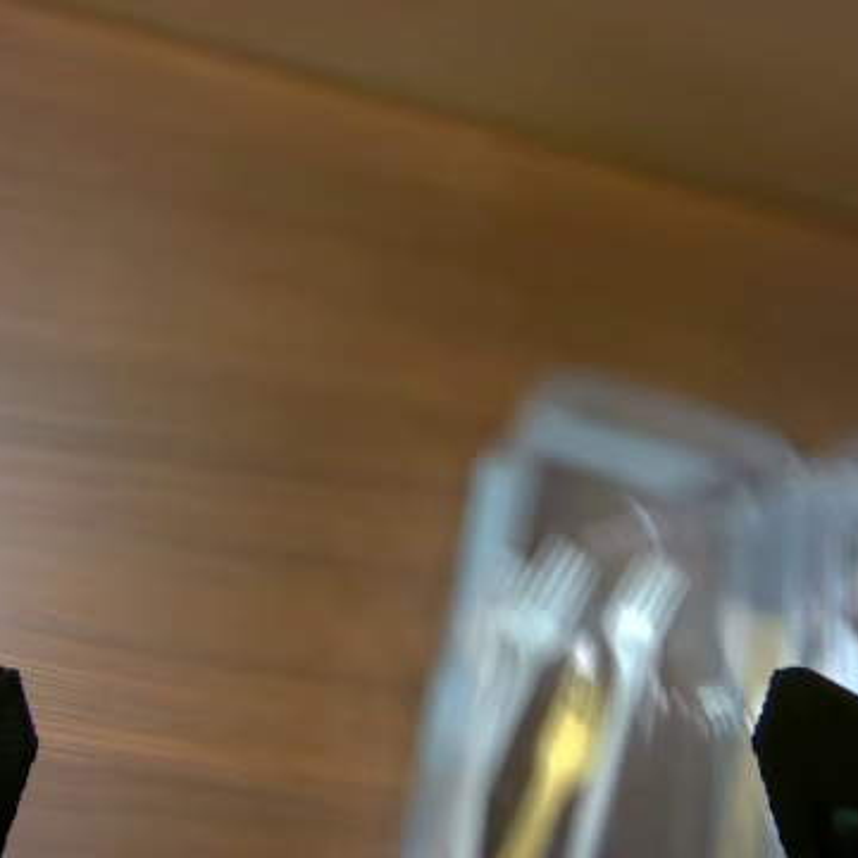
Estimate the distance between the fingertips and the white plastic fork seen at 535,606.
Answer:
Distance is 320 mm.
